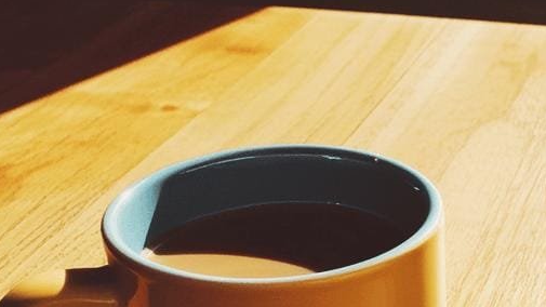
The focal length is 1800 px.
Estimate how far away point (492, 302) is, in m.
0.596
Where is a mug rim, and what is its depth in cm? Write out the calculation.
Pixel: (265, 154)
Edges: (102, 226), (439, 203)
Size in pixels = sqrt((439 - 102)^2 + (226 - 203)^2) = 338 px
True size ≈ 8.3 cm
Depth = focal length * true size / size in pixels = 1800 * 8.3 / 338 = 44.2 cm
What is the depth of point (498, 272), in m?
0.614
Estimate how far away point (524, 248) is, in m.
0.629
